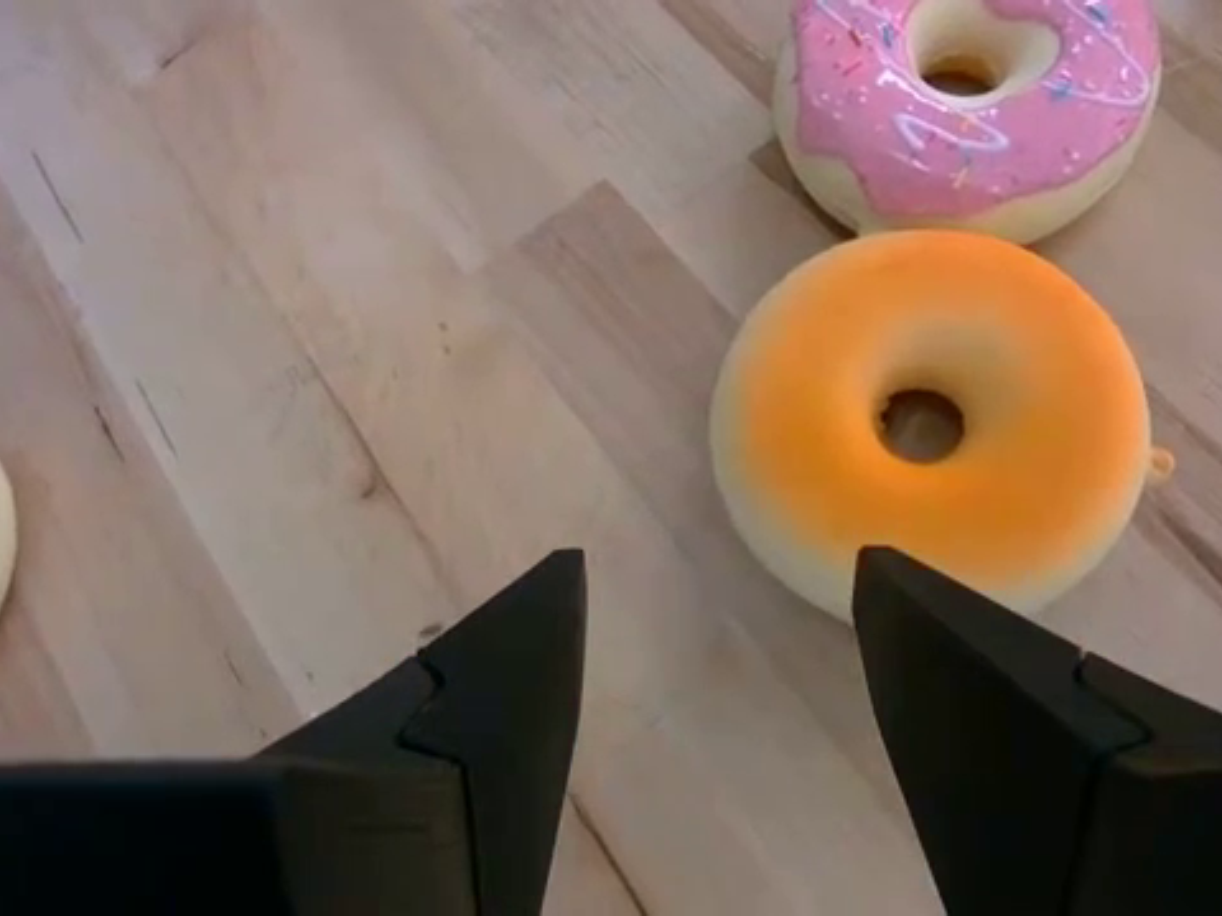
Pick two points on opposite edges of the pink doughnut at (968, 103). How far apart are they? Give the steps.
Actual span ~ 7.8 cm
Opposite edges: (775, 122), (1149, 122)
Span in pixels = 1149 - 775 = 374 px
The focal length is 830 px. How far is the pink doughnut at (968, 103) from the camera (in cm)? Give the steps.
Depth = focal length * actual span / span in pixels = 830 * 7.8 / 374 = 17.3 cm
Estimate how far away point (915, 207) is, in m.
0.17
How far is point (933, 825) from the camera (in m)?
0.09
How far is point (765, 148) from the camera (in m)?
0.21
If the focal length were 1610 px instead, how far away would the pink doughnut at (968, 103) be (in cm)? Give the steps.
Depth = focal length * actual span / span in pixels = 1610 * 7.8 / 374 = 33.6 cm
